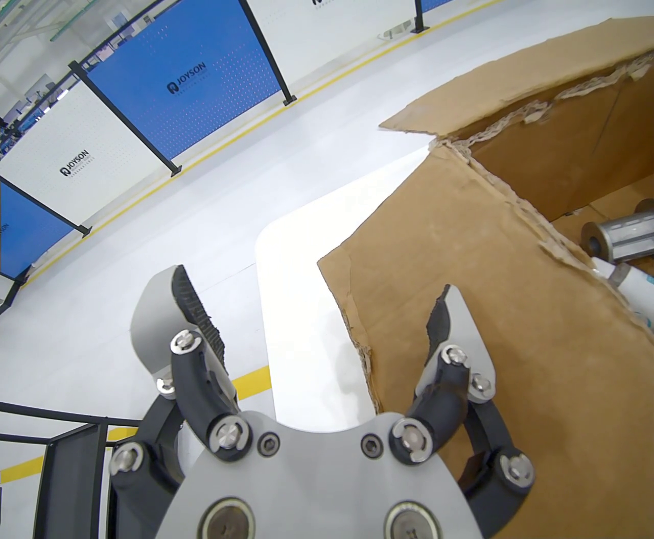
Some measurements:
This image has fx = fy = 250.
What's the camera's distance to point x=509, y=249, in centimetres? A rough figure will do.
Looks like 11 centimetres.
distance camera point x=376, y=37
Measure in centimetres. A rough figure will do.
230 centimetres, roughly.
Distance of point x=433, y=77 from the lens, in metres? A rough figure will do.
Maybe 1.72 metres.
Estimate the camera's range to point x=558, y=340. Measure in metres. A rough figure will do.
It's roughly 0.09 metres from the lens.
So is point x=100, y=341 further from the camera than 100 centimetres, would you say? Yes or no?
Yes.
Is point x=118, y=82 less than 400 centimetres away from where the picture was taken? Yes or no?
Yes.
